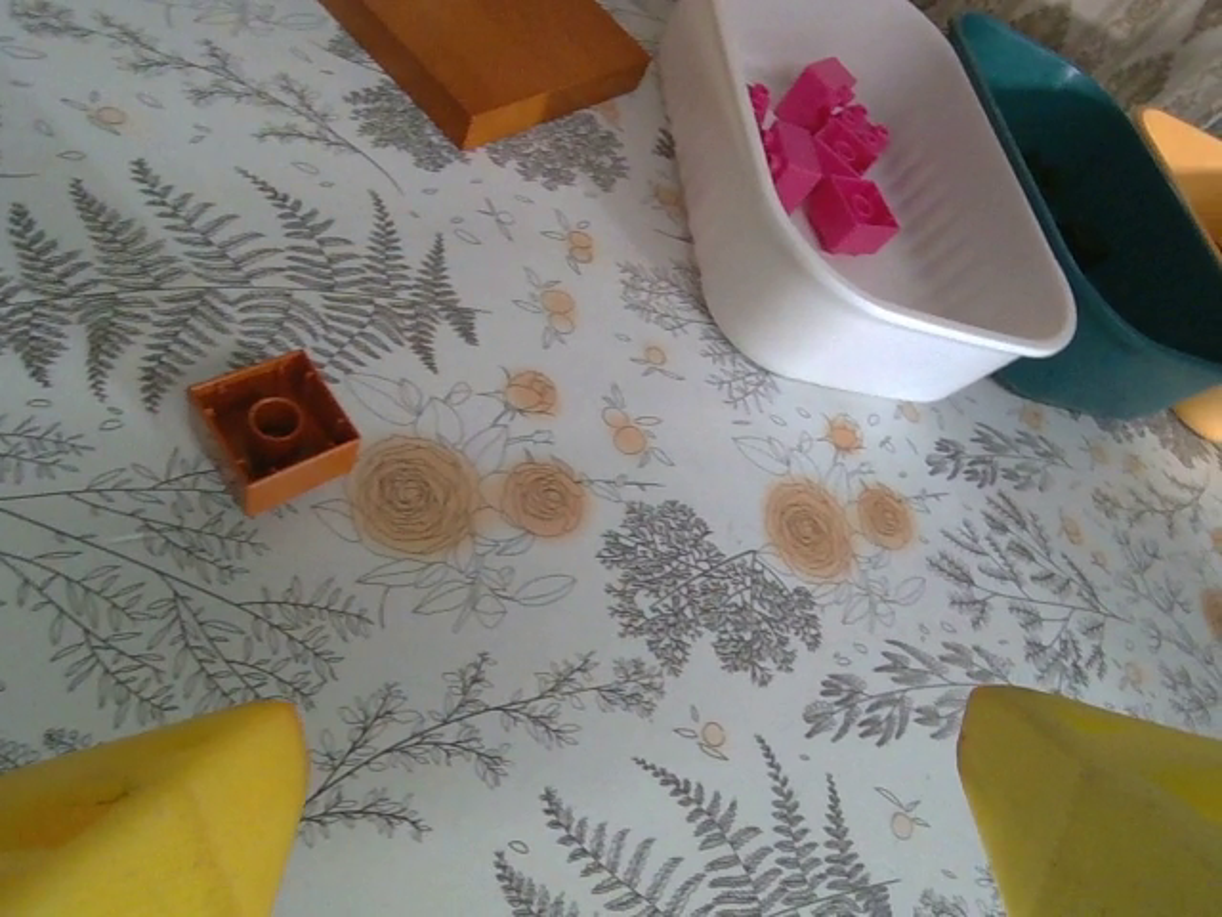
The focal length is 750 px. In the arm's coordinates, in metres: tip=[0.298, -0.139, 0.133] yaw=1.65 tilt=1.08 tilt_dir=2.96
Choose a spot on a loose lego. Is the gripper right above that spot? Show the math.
Loose lego: pixel (275, 428)
Where the gripper would land: (430, 829)
Gap right in the image ≈ -0.058 m
Gap up in the image ≈ 0.093 m
Image right, in the arm's axes = (cos(yaw), sin(yaw)) = (cos(1.65), sin(1.65)) = (-0.079, 0.997)
Image up, in the arm's axes = (-sin(yaw), cos(yaw)) = (-0.997, -0.079)
Move = gap right × image right + gap up × image up = -0.058 × (-0.079, 0.997) + 0.093 × (-0.997, -0.079) = (-0.088, -0.065) m
New position = tip + move = (0.298, -0.139) + (-0.088, -0.065) = (0.210, -0.204) m
Length of the move = √((-0.088)² + (-0.065)²) = 0.109 m
Lined up (within 0.02 m)? 0.109 ≥ 0.02, so no
